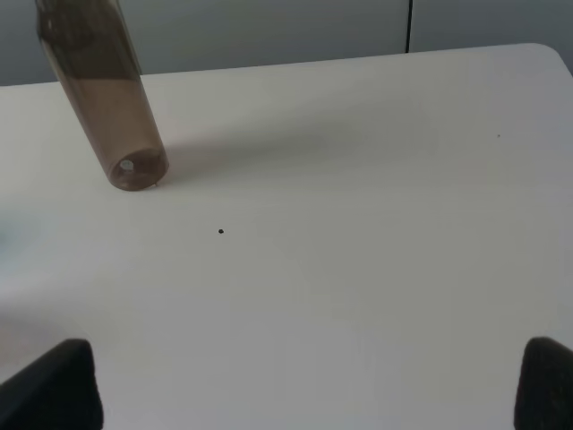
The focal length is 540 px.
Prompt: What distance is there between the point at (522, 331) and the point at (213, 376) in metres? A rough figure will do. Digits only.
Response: 0.23

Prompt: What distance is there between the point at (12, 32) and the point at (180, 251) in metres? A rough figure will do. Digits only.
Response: 0.53

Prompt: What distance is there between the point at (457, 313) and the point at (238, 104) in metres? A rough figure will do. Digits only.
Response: 0.36

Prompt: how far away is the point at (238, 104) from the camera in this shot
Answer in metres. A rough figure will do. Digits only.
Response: 0.65

